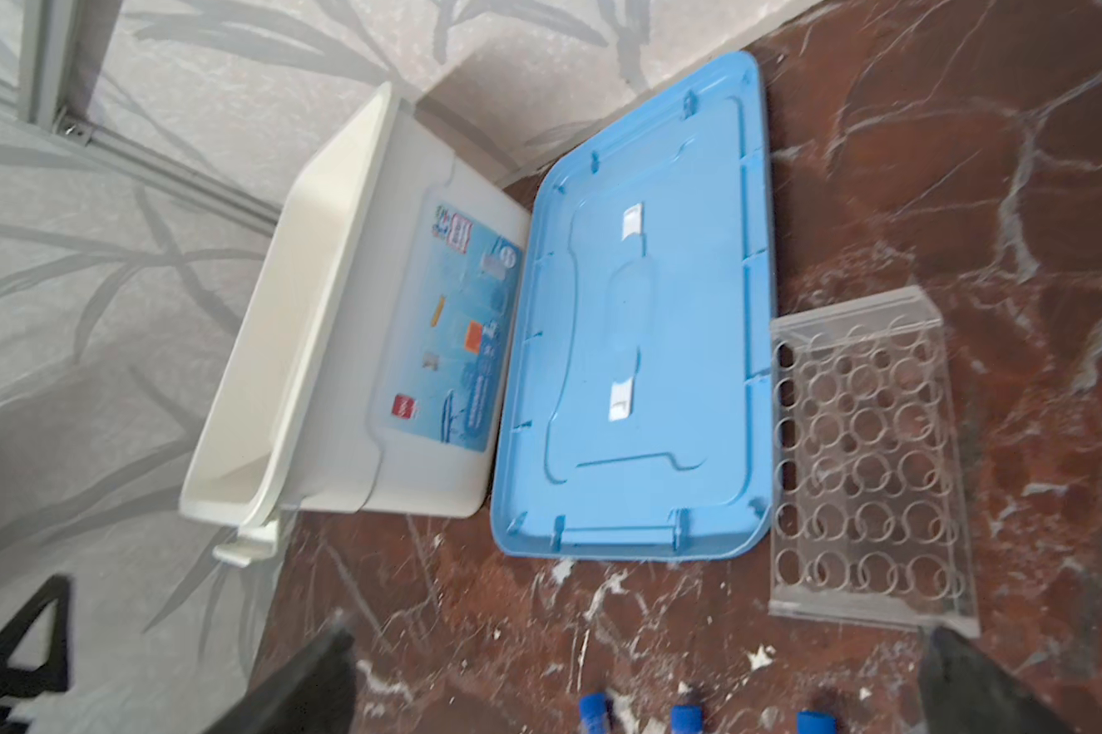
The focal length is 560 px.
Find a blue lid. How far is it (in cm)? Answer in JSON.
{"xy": [636, 421], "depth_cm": 38.2}
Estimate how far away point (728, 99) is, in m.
0.420
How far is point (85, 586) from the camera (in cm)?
64.7
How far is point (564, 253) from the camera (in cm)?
50.2
